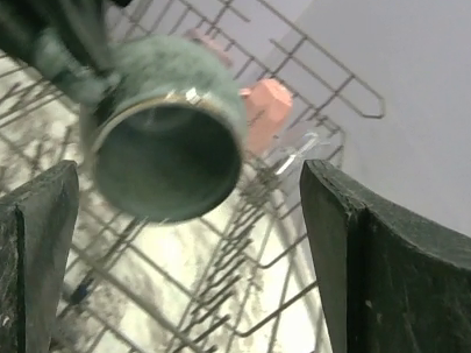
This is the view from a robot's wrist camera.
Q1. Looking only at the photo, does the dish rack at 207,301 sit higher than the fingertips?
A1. No.

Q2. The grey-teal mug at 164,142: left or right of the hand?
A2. Should be left.

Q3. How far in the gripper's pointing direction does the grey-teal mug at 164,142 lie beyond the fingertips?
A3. 7.7 centimetres along the approach axis.

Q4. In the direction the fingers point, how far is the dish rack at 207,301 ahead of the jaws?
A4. Around 8.3 centimetres to go.

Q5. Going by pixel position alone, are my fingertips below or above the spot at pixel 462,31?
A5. The fingertips appear below the spot at pixel 462,31 in the image.

